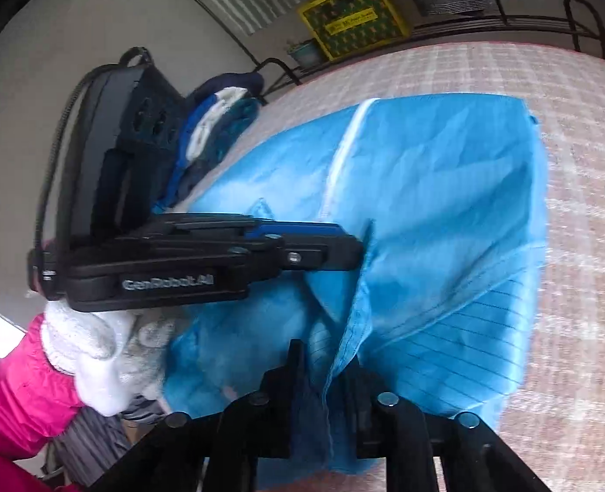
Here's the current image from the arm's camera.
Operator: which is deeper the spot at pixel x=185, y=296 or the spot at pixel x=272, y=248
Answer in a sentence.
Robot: Between the spot at pixel x=185, y=296 and the spot at pixel x=272, y=248, the greater distance from the camera belongs to the spot at pixel x=272, y=248.
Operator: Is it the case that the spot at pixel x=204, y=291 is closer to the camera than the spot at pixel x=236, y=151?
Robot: Yep
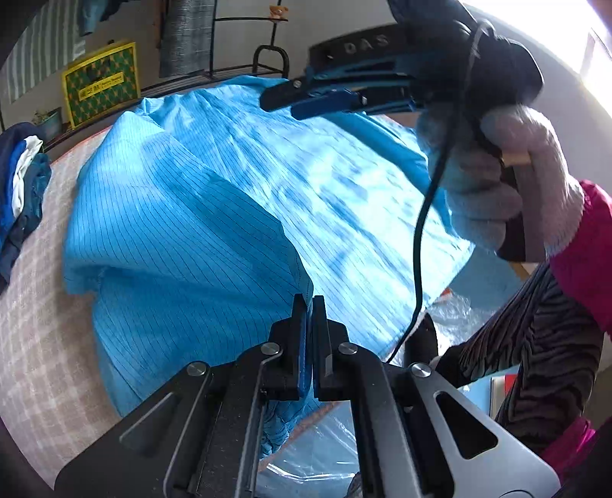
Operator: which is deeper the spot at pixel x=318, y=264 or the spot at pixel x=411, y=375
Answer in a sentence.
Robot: Between the spot at pixel x=318, y=264 and the spot at pixel x=411, y=375, the greater distance from the camera belongs to the spot at pixel x=318, y=264.
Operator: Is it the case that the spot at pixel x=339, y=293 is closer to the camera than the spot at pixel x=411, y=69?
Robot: Nope
